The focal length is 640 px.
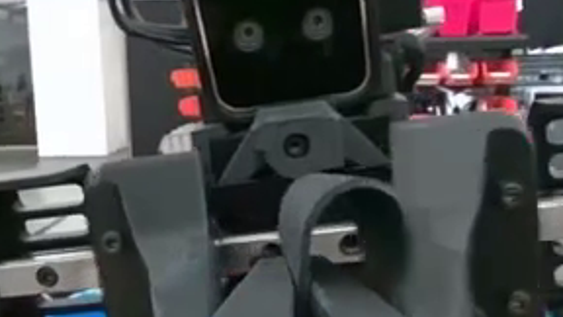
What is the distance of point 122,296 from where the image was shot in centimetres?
14.6

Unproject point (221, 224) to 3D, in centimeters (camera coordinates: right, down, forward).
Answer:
(-1.6, 1.7, 16.1)

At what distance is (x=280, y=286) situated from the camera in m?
0.091

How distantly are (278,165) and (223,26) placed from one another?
4.1 cm

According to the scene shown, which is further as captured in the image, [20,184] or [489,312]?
[20,184]

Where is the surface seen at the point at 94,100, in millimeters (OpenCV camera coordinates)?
(-1522, -466, 5007)

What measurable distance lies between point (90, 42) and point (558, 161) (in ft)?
16.775

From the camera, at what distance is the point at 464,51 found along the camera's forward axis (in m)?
2.135

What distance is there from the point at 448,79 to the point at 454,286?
2.084 m

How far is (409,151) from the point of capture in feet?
0.469

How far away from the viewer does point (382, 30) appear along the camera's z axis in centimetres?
17.4

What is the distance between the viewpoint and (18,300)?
16.6 centimetres

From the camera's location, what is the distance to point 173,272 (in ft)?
0.466

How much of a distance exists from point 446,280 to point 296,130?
0.053m

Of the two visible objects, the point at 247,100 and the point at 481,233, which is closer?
the point at 481,233

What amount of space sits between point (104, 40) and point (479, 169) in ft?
16.798

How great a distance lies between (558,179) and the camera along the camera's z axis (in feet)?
0.539

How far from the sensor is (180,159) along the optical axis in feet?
0.476

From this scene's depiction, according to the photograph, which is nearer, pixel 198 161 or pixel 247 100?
pixel 198 161

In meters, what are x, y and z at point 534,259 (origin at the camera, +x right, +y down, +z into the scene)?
(0.054, 0.022, 0.141)

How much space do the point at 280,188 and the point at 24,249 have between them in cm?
7.3
